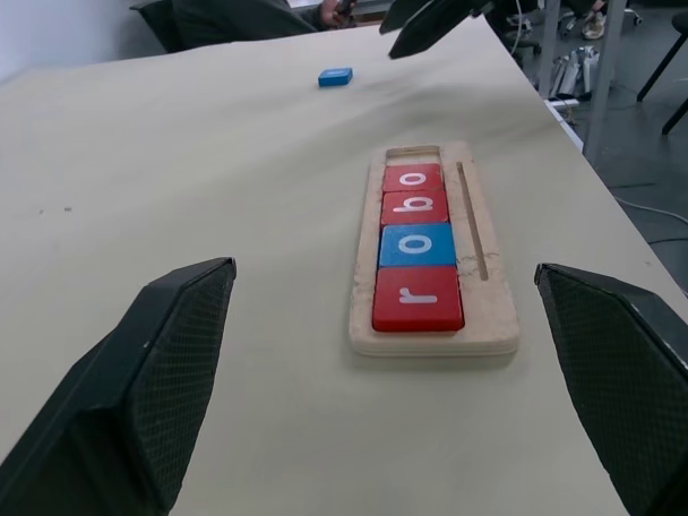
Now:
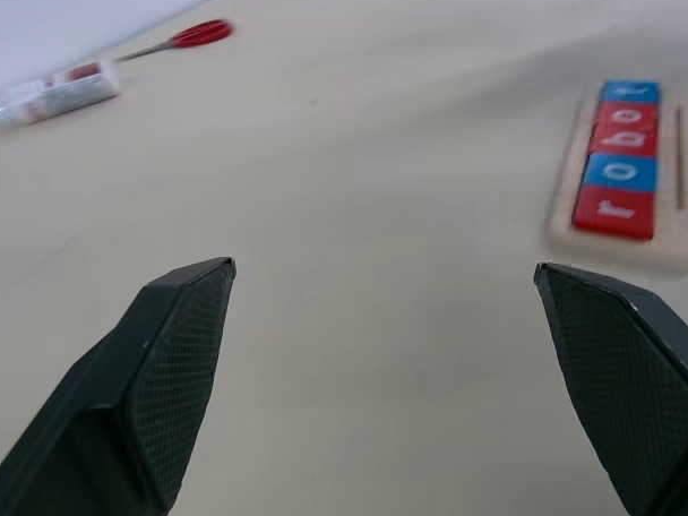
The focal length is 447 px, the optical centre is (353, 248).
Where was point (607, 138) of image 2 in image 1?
[396, 207]
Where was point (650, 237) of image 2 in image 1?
[461, 323]
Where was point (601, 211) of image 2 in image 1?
[402, 299]
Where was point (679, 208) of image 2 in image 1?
[484, 278]
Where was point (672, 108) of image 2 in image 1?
[454, 163]
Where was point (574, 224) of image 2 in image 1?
[375, 324]
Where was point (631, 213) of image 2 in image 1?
[435, 296]
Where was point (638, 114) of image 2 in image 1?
[423, 176]
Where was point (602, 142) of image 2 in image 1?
[393, 211]
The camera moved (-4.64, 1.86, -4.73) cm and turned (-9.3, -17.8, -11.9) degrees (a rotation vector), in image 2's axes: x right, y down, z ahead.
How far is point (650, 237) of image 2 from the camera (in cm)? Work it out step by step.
Match in image 1: (461, 323)
Lens distortion: small
With the camera's turn undone = (461, 323) rotated by (9.3, 17.8, 11.9) degrees = (608, 293)
Parallax in y = 293 − 237 = 56 px
Pixels from centre = 293 − 248 = 45 px
Depth = (focal length × move down − pixels from centre × move ahead) / parallax = (447 × 1.86 − 45 × (-4.73)) / 56 = (831.42 − (-212.85)) / 56 = 1044.27 / 56 = 18.6 cm
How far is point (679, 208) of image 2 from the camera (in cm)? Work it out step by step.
Match in image 1: (484, 278)
Lens distortion: small
With the camera's turn undone = (484, 278) rotated by (9.3, 17.8, 11.9) degrees = (651, 251)
Parallax in y = 251 − 208 = 43 px
Pixels from centre = 251 − 248 = 3 px
Depth = (focal length × move down − pixels from centre × move ahead) / parallax = (447 × 1.86 − 3 × (-4.73)) / 43 = (831.42 − (-14.19)) / 43 = 845.61 / 43 = 19.7 cm
